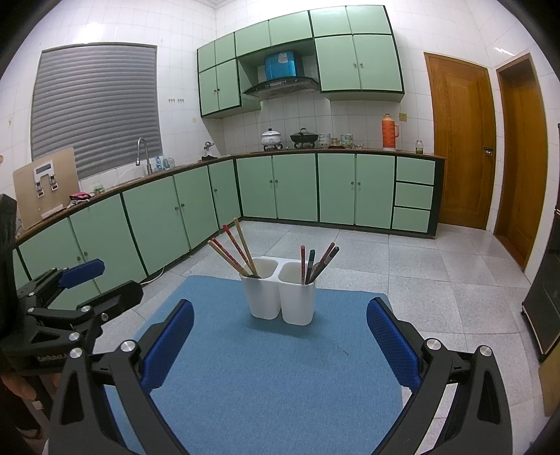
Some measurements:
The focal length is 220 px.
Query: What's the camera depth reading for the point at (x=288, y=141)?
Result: about 248 cm
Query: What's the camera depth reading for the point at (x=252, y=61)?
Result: about 193 cm
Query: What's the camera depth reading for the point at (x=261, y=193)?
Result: about 234 cm
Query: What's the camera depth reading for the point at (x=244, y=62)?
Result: about 194 cm
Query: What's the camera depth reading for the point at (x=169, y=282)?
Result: about 149 cm
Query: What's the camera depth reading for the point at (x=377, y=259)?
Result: about 155 cm
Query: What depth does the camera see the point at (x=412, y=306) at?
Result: about 105 cm
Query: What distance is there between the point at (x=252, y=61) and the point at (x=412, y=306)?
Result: about 292 cm
